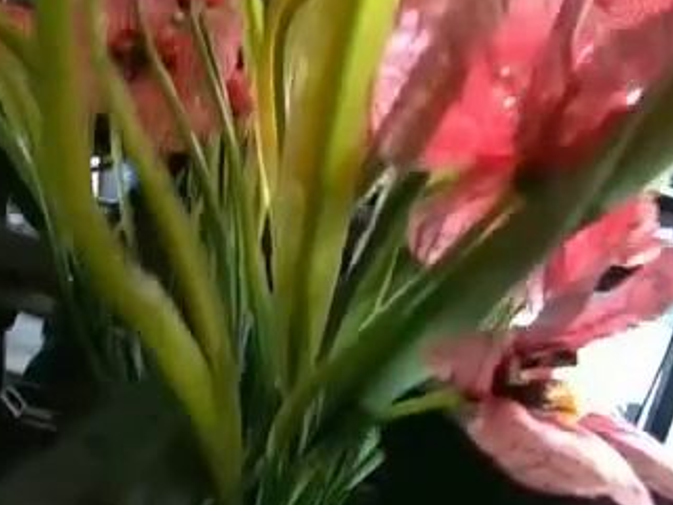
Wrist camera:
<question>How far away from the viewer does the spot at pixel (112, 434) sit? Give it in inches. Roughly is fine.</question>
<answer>3 inches</answer>
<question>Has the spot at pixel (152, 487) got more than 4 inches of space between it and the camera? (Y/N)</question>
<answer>N</answer>
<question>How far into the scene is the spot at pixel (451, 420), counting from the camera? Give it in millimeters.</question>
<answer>80 millimeters</answer>
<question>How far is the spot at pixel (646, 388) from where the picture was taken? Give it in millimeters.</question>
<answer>2666 millimeters</answer>
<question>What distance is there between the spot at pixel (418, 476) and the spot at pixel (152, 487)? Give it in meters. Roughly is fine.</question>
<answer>0.04 meters</answer>
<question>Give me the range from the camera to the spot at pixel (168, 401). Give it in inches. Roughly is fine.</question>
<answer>3 inches</answer>
